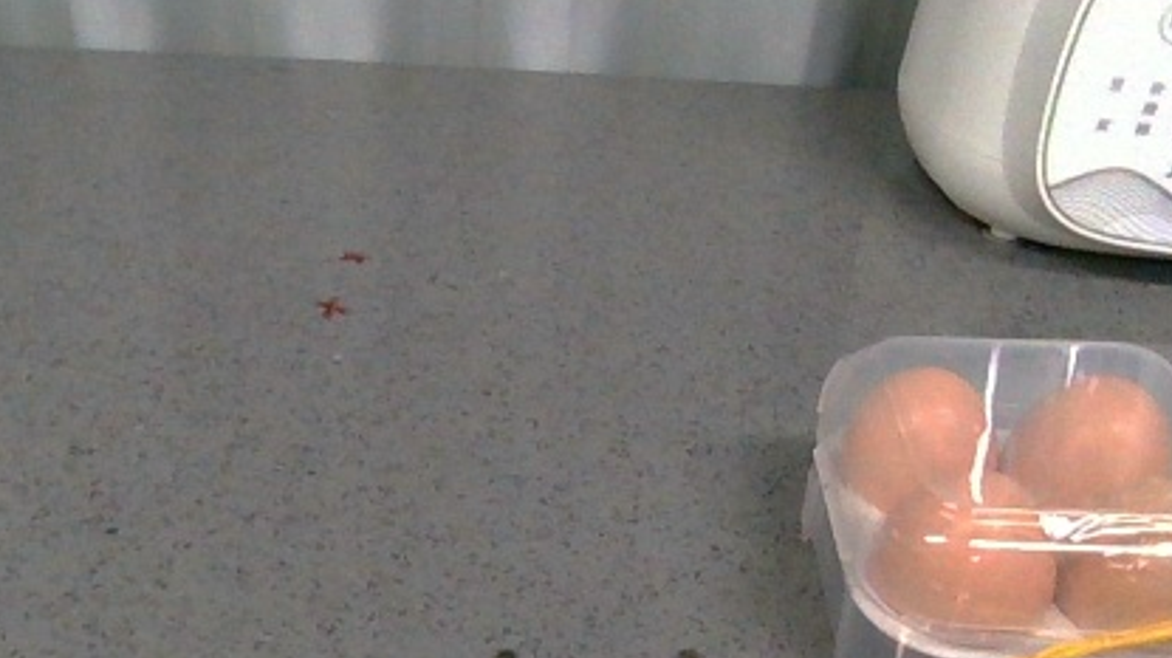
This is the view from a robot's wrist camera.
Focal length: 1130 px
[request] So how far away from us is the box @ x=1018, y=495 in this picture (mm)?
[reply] Approximately 265 mm.
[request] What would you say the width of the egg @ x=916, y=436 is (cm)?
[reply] roughly 4.0 cm
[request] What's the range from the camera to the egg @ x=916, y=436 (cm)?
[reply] It's 29.2 cm away.
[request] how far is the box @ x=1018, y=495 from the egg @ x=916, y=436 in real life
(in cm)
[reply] Just about 3.3 cm.
